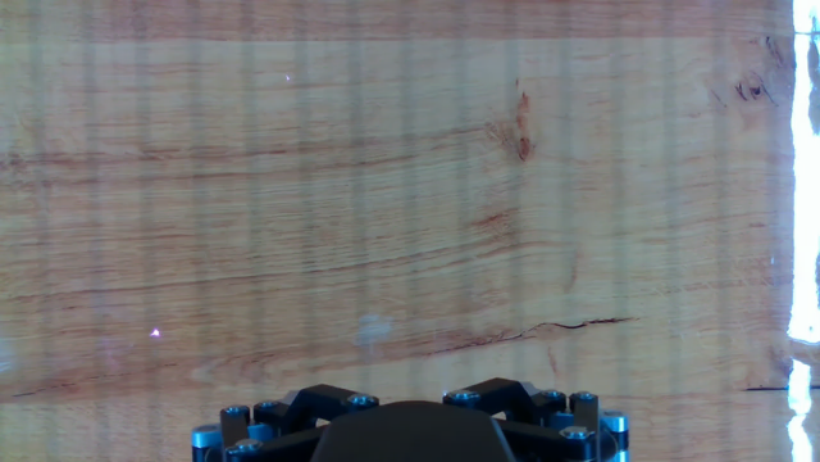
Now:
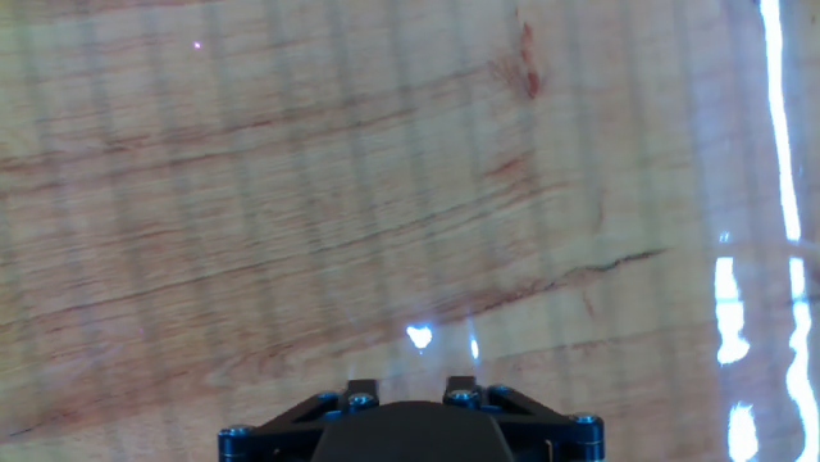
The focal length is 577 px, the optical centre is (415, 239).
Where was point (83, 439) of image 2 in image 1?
[76, 410]
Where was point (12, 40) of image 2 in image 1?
[77, 53]
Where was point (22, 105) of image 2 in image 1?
[77, 110]
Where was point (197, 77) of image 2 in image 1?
[229, 105]
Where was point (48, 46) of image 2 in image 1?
[107, 63]
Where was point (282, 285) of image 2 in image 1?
[273, 298]
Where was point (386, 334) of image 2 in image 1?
[360, 358]
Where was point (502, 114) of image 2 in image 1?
[494, 172]
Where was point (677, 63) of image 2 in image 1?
[662, 147]
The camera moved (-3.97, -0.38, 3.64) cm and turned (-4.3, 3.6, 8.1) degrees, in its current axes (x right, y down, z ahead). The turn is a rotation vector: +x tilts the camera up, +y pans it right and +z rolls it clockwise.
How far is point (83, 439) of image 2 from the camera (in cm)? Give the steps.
In image 1: (76, 410)
Lens distortion: small
Corrected for the turn = (76, 410) rotated by (4.3, -3.6, -8.1) degrees = (59, 418)
Shift in x = 59 - 83 = -24 px
Pixels from centre = 59 - 415 = -356 px
Depth = (focal length × move right - pixels from centre × move ahead) / shift = (577 × (-3.97) - (-356) × 3.64) / (-24) = (-2290.69 - (-1295.84)) / (-24) = -994.85 / (-24) = 41.5 cm
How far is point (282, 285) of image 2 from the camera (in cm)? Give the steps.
In image 1: (273, 298)
Lens distortion: small
Corrected for the turn = (273, 298) rotated by (4.3, -3.6, -8.1) degrees = (242, 277)
Shift in x = 242 - 282 = -40 px
Pixels from centre = 242 - 415 = -173 px
Depth = (focal length × move right - pixels from centre × move ahead) / shift = (577 × (-3.97) - (-173) × 3.64) / (-40) = (-2290.69 - (-629.72)) / (-40) = -1660.97 / (-40) = 41.5 cm
